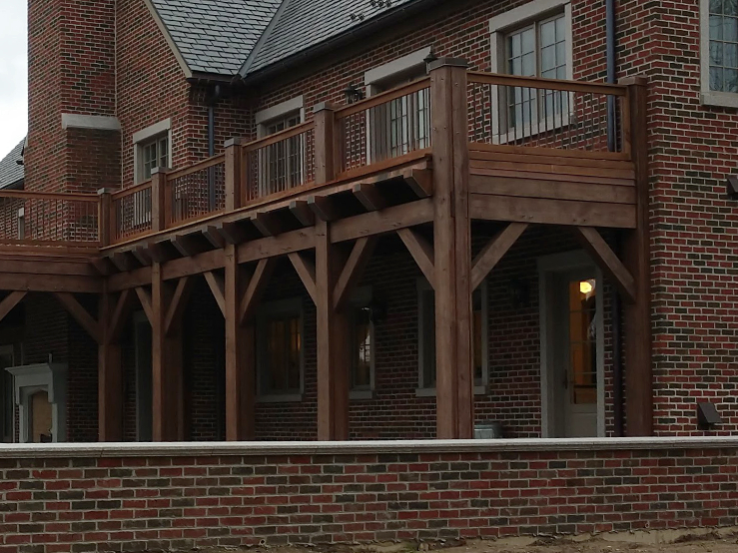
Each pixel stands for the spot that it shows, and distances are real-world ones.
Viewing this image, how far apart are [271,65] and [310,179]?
5.41 metres

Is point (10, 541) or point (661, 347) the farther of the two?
point (661, 347)

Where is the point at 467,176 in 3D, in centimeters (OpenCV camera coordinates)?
(91, -94, 1406)

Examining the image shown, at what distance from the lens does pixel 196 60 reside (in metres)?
22.3

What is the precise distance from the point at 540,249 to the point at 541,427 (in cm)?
196

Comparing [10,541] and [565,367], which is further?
[565,367]

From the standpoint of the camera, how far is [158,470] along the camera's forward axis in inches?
404

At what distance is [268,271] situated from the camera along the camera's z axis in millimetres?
17290

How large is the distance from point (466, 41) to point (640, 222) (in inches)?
151

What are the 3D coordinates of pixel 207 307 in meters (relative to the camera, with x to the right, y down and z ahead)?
(-2.45, 0.48, 22.33)

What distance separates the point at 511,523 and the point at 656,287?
4.58 meters

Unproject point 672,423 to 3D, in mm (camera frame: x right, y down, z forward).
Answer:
(2971, 1456, 15277)

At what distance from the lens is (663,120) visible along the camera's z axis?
50.8 ft

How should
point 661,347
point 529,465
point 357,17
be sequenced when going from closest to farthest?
point 529,465, point 661,347, point 357,17

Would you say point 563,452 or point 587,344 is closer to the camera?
point 563,452

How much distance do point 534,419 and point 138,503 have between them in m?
7.39

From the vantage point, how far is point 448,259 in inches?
552

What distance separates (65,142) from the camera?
81.0 feet

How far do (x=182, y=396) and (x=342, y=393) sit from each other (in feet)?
16.1

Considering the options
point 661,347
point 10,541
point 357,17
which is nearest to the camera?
point 10,541

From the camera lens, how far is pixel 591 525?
11.8m

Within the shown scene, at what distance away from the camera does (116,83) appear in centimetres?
2487

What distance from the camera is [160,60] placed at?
914 inches
